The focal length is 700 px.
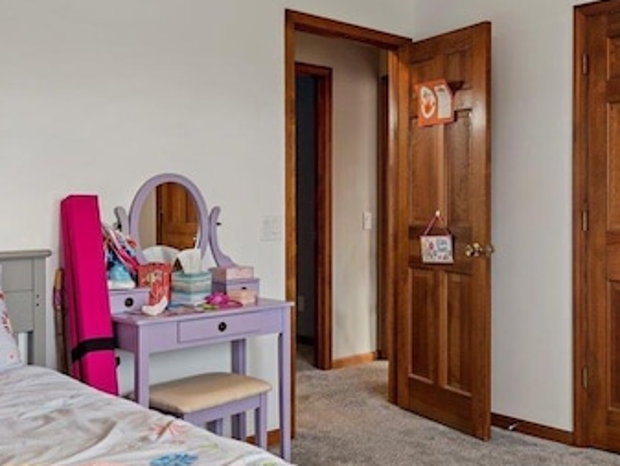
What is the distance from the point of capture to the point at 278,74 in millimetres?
3599

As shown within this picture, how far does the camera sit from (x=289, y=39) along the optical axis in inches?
144

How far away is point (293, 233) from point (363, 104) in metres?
1.97

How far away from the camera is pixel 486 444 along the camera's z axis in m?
3.48

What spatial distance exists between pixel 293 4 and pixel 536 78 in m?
1.32

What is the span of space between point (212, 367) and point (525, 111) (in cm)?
202

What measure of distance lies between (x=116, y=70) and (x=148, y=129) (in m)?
0.28

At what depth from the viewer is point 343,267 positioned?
5323 mm

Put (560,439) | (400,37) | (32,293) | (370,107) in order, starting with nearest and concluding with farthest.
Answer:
(32,293), (560,439), (400,37), (370,107)

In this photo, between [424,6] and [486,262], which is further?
[424,6]

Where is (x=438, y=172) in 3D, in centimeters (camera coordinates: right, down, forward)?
(72, -34, 385)

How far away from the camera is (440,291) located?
3865 mm

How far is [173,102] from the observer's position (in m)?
3.27

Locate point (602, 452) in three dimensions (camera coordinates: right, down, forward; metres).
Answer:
(1.41, 1.06, 3.29)

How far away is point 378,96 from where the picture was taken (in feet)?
17.7

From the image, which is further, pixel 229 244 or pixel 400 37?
pixel 400 37

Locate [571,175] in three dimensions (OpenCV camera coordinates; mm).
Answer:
(1301, -283, 3366)

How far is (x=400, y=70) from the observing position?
4.13 metres

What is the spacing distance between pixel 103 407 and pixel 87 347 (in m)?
0.80

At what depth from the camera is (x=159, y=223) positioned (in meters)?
3.24

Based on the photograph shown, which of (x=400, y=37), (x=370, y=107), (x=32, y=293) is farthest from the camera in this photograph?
(x=370, y=107)

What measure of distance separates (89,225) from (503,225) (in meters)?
2.05

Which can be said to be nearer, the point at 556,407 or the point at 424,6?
the point at 556,407
